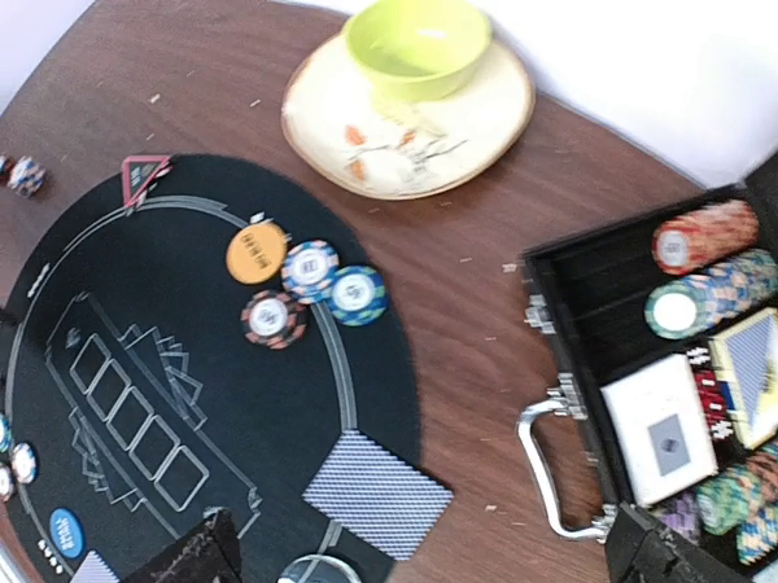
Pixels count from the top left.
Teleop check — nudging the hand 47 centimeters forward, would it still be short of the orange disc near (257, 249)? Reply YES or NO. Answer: NO
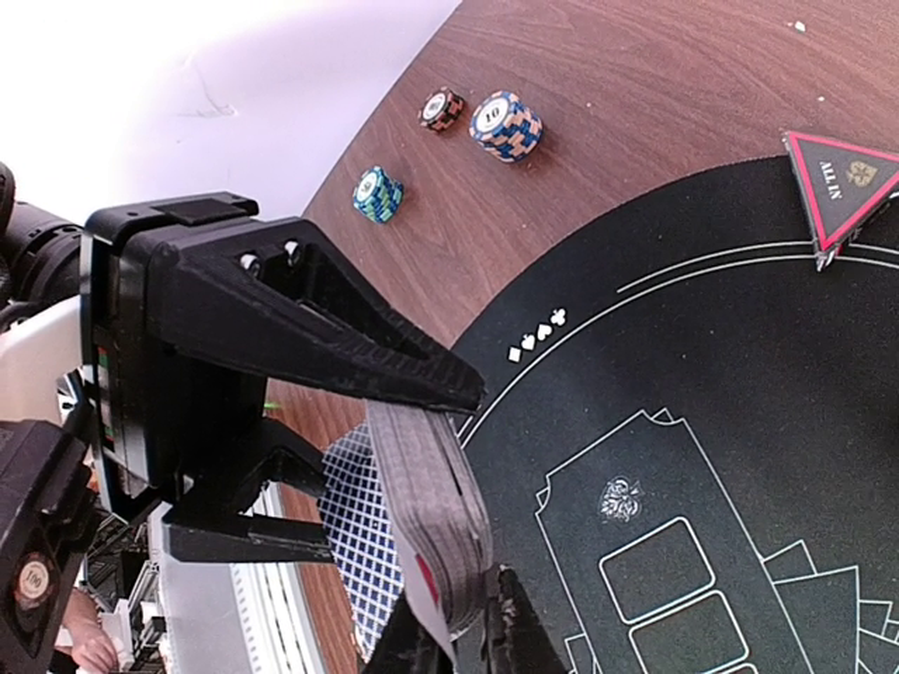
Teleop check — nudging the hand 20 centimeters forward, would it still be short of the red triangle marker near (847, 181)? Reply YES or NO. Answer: NO
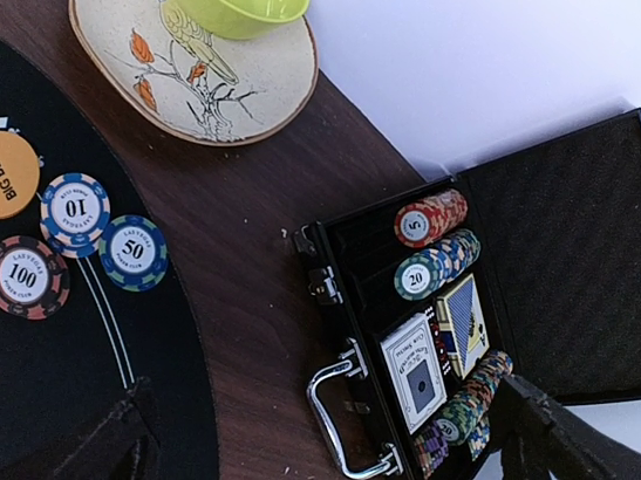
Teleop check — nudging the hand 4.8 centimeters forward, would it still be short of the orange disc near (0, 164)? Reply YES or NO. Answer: YES
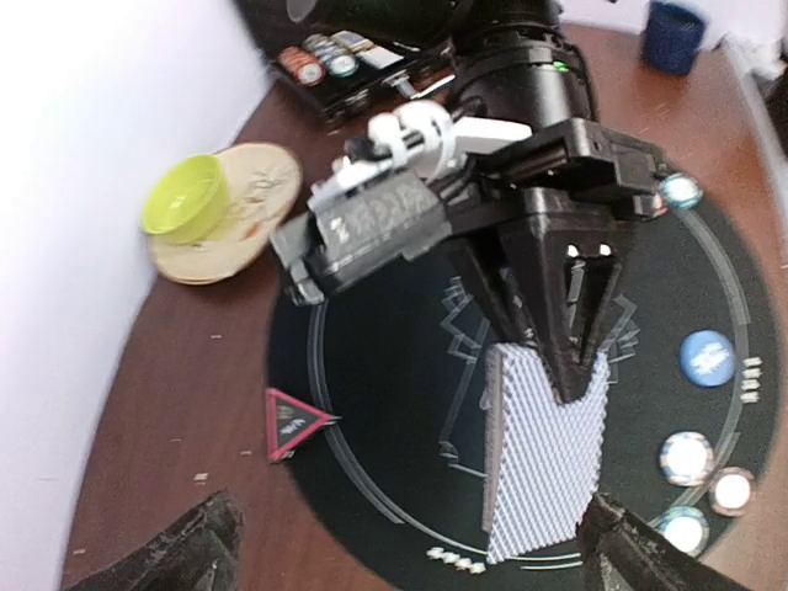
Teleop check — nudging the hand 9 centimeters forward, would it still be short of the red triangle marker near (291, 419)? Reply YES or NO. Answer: YES
